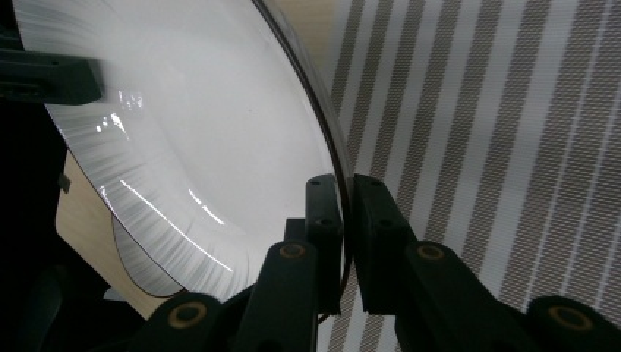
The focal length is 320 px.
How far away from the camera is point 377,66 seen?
21.8 centimetres

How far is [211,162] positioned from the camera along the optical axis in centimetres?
17.2

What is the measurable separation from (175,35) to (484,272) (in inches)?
7.44

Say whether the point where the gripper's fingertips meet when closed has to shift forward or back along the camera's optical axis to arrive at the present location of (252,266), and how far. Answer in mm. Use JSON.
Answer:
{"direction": "forward", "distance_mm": 60}

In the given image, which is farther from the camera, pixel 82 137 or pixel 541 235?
pixel 82 137

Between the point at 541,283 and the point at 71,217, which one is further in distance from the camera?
the point at 71,217

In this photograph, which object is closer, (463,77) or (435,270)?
(435,270)

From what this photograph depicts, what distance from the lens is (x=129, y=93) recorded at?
17.0 cm

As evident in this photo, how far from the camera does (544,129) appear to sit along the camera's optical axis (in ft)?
0.531

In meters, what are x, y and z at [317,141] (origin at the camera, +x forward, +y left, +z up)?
(0.107, -0.002, 0.011)

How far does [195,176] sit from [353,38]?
0.147m

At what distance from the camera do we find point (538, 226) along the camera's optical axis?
6.35 inches

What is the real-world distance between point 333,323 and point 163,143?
0.164 m

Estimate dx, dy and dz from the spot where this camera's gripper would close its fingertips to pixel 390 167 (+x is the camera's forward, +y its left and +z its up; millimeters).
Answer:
(96, -44, 12)

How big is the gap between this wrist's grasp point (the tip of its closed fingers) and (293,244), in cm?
4.4

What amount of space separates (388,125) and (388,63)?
0.042 metres

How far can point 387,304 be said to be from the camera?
7.4cm

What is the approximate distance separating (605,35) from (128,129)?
0.251 meters

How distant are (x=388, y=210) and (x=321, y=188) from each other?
0.022 meters

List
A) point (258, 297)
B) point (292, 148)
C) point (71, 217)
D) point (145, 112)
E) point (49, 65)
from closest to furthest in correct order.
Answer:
point (258, 297)
point (292, 148)
point (49, 65)
point (145, 112)
point (71, 217)

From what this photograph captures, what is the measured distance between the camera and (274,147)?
13.1 cm

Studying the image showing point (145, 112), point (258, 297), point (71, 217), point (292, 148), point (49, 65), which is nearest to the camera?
point (258, 297)

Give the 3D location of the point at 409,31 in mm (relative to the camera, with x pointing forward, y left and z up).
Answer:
(207, -65, 94)

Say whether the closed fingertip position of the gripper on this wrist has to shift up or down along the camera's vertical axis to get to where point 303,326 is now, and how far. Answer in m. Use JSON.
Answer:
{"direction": "down", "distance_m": 0.017}

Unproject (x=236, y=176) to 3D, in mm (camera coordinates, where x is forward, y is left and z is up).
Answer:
(165, 38, -1)

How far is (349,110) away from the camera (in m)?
0.229

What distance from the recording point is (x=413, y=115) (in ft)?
0.661
